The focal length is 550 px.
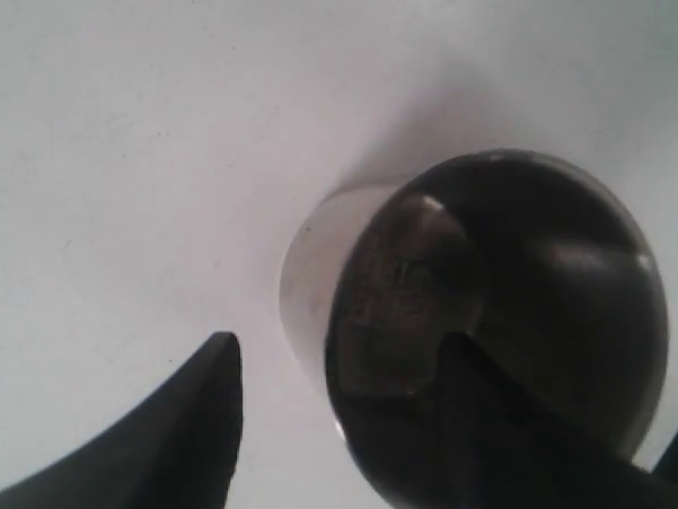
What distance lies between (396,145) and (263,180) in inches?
1.97

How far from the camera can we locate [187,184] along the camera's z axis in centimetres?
17.8

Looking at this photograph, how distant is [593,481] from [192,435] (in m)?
0.054

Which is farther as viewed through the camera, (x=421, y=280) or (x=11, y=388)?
(x=421, y=280)

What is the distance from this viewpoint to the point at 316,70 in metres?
0.188

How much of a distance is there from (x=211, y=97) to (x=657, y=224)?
0.185m

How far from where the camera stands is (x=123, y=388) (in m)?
0.176

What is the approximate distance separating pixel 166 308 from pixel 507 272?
0.115m

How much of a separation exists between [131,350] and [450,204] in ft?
0.380

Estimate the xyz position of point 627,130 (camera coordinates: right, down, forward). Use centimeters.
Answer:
(11.7, -5.0, 22.6)

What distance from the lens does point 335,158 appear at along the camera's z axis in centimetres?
19.1

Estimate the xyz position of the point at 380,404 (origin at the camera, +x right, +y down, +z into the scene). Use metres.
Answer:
(0.014, 0.051, 0.193)

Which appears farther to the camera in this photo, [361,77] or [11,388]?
[361,77]

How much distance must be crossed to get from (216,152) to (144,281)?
0.047m

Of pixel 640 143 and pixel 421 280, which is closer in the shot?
pixel 421 280

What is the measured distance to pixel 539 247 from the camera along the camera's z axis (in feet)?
0.588

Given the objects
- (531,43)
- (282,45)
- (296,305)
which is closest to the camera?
(296,305)

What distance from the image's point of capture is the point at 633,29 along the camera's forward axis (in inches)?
8.87

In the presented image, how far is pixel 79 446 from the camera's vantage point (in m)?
0.174

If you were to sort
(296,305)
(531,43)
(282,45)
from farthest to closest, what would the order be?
1. (531,43)
2. (282,45)
3. (296,305)

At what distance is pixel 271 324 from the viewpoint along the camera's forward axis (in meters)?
0.188

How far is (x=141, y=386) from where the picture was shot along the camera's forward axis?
177mm

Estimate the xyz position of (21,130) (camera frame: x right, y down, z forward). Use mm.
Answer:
(-94, -37, 164)
